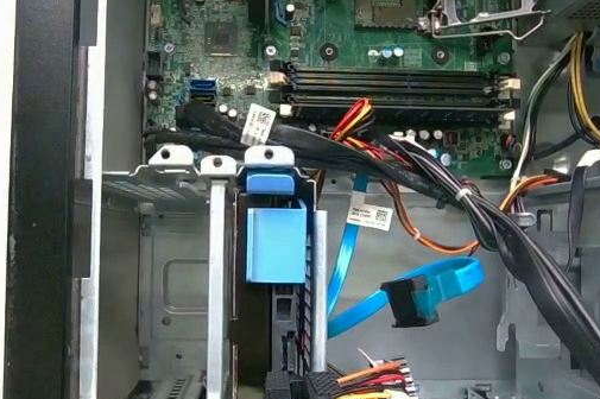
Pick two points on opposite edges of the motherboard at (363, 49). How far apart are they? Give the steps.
True span: about 24.4 cm
Edges: (145, 49), (512, 49)
Span in pixels = 512 - 145 = 367 px
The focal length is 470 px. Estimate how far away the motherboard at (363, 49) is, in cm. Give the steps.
Depth = focal length * true span / span in pixels = 470 * 24.4 / 367 = 31.2 cm
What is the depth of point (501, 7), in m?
0.313
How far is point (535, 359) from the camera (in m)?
0.291
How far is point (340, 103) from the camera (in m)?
0.291
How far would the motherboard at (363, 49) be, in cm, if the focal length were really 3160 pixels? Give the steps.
Depth = focal length * true span / span in pixels = 3160 * 24.4 / 367 = 210.1 cm
